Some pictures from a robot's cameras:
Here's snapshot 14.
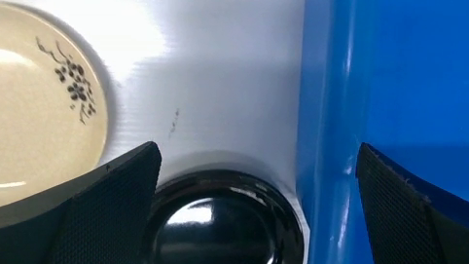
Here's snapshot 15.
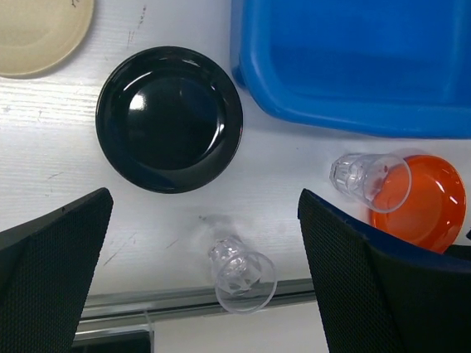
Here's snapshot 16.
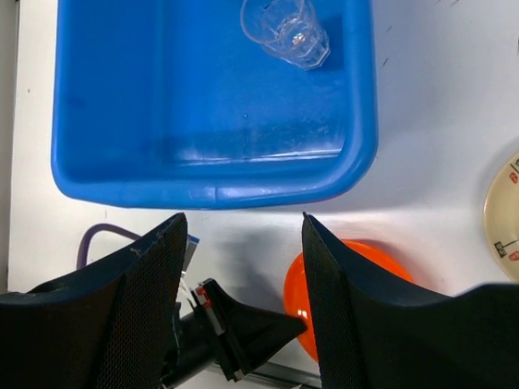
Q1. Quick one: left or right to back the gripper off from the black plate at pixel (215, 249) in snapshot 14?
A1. Right.

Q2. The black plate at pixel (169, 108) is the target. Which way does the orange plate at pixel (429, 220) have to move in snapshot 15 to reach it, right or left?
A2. Left.

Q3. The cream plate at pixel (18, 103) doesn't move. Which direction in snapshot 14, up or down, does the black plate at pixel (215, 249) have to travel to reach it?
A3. Up.

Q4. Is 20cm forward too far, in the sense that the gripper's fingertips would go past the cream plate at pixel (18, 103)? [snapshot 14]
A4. Yes.

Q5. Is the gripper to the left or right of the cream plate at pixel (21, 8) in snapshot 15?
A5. Right.

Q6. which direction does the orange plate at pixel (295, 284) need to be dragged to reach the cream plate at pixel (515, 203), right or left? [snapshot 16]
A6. Right.

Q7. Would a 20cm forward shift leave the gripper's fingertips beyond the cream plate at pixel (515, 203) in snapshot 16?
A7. Yes.

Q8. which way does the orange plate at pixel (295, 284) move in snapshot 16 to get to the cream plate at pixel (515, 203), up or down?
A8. Up.

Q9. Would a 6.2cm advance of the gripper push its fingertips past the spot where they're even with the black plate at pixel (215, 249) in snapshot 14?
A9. Yes.

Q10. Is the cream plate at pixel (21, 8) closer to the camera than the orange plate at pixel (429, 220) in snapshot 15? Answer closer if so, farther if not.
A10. Closer.

